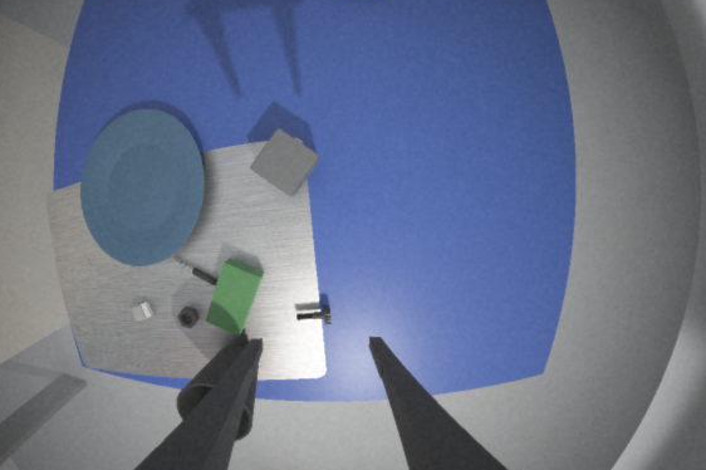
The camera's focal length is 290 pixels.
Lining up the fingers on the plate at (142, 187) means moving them 9.1 inches to the left and 3.8 inches up.
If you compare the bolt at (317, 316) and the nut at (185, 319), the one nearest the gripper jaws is the bolt.
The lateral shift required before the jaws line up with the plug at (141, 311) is 9.7 inches to the left.
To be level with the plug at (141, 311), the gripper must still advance 8.3 inches.
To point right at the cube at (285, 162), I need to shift 1.2 inches to the left and 4.3 inches up.
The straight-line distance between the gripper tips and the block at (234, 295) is 8.7 inches.
